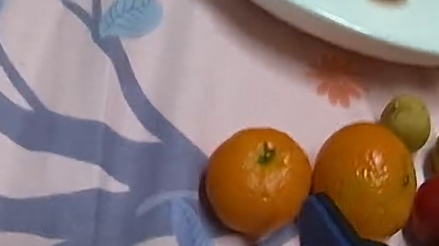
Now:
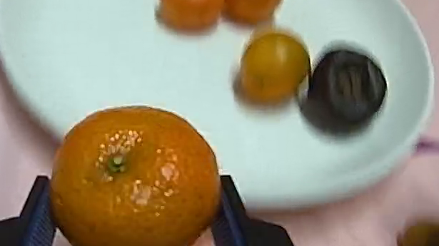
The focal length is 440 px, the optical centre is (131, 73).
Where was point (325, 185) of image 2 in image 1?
out of view
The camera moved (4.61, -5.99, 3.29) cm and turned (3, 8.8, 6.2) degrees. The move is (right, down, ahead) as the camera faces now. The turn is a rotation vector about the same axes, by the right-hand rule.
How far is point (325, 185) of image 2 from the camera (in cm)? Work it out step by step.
Match in image 1: out of view, so can't triangulate
Depth by eye: about 15.6 cm
